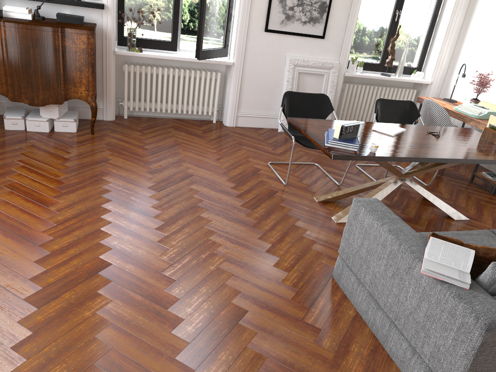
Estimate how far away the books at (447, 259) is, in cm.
220.1
